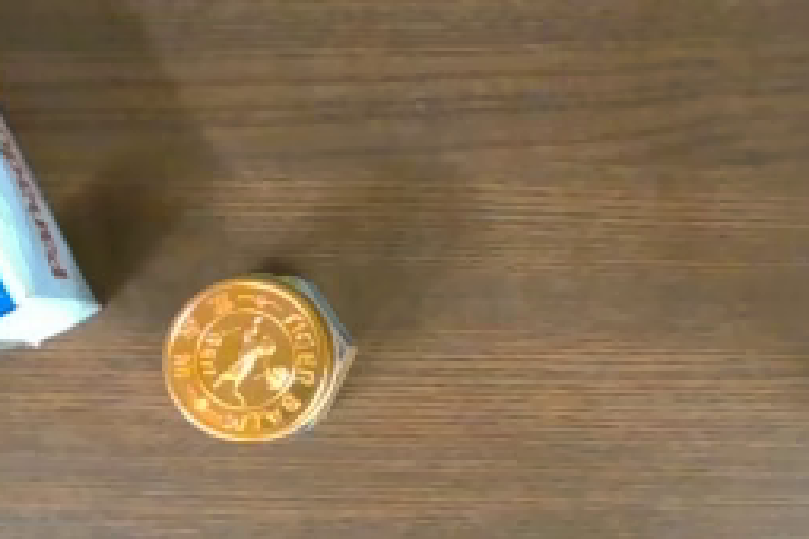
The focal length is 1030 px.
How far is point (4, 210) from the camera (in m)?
0.250
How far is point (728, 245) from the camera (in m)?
0.302
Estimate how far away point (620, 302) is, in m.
0.299
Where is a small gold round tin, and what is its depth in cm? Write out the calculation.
Position in the image: (258, 350)
Edge pixels: (218, 283), (293, 433)
Size in the image = sqrt((293 - 218)^2 + (433 - 283)^2) = 168 px
Real size ≈ 3.9 cm
Depth = focal length * real size / size in the image = 1030 * 3.9 / 168 = 23.9 cm
